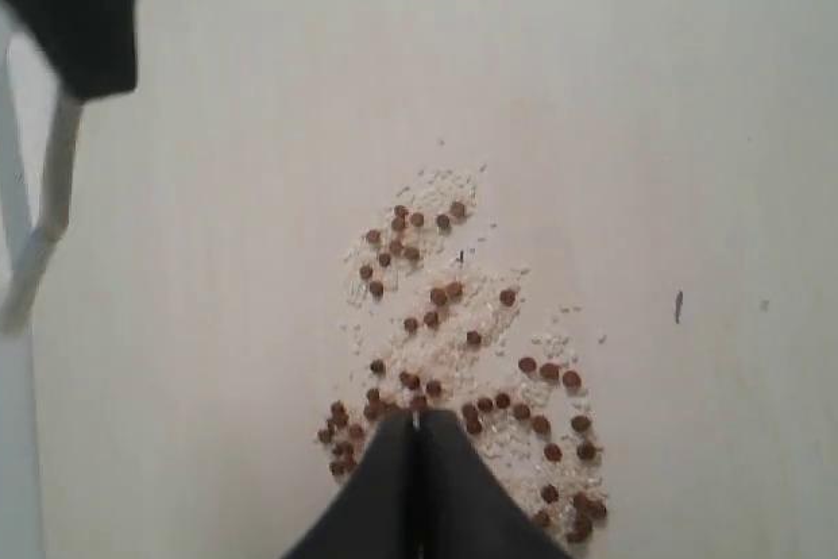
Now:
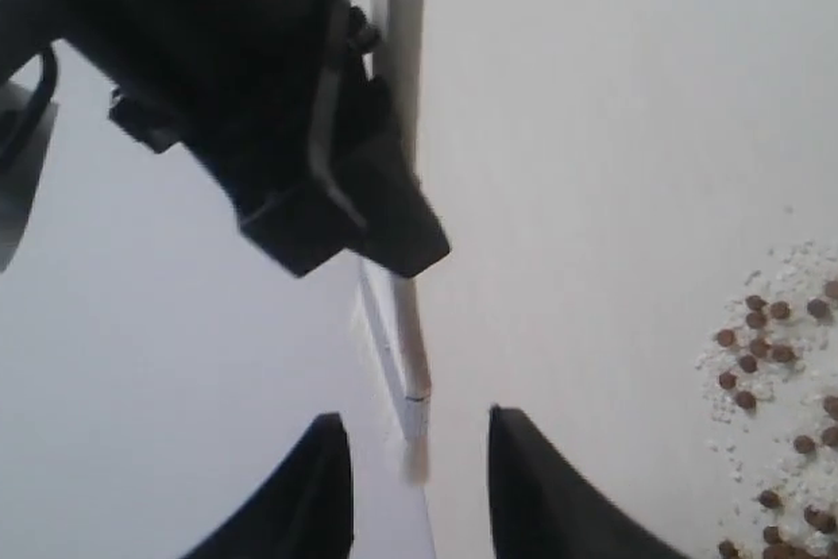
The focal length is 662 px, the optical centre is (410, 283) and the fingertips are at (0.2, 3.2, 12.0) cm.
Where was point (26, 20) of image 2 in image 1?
out of view
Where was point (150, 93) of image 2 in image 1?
out of view
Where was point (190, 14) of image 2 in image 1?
out of view
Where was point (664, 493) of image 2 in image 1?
[295, 366]
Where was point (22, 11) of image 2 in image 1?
out of view
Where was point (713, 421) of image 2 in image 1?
[347, 305]
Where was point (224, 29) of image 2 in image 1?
out of view
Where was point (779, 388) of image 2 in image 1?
[402, 280]
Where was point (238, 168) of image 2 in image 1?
out of view
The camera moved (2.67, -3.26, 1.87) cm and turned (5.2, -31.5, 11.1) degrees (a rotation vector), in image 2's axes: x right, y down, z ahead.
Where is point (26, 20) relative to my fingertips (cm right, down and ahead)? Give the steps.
In image 1: out of view, so can't triangulate
Depth by eye: about 13.2 cm
Right of the camera = (x - centre x) * depth / focal length = (26 - 410) * 13.2 / 662 = -7.7 cm
Down from the camera = (y - centre y) * depth / focal length = (20 - 283) * 13.2 / 662 = -5.2 cm
Offset = (right, down, depth) - fingertips = (-7.7, -5.2, 13.2) - (0.2, 3.2, 12.0) = (-7.9, -8.4, 1.2) cm
Is that point where the fingertips would close? no
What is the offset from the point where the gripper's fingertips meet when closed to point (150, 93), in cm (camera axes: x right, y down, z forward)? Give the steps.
In image 1: out of view, so can't triangulate
Depth by eye: about 14.7 cm
Right of the camera = (x - centre x) * depth / focal length = (150 - 410) * 14.7 / 662 = -5.8 cm
Down from the camera = (y - centre y) * depth / focal length = (93 - 283) * 14.7 / 662 = -4.2 cm
Offset = (right, down, depth) - fingertips = (-5.8, -4.2, 14.7) - (0.2, 3.2, 12.0) = (-6.0, -7.4, 2.7) cm
Is that point where the fingertips would close? no
